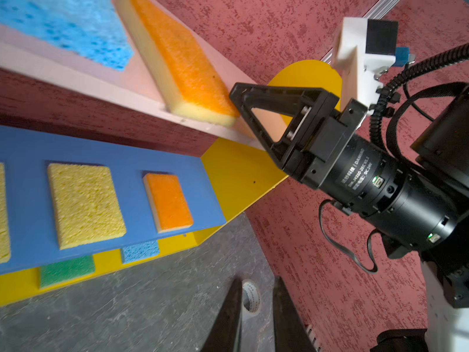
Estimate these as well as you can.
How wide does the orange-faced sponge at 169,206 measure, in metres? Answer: 0.067 m
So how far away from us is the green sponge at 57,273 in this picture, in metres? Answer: 0.327 m
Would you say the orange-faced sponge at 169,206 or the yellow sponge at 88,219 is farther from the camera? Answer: the orange-faced sponge
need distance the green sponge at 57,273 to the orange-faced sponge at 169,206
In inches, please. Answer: 7.6 in
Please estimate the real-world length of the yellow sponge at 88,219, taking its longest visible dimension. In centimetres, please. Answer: 12.1 cm
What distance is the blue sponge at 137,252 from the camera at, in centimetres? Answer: 43.7 cm
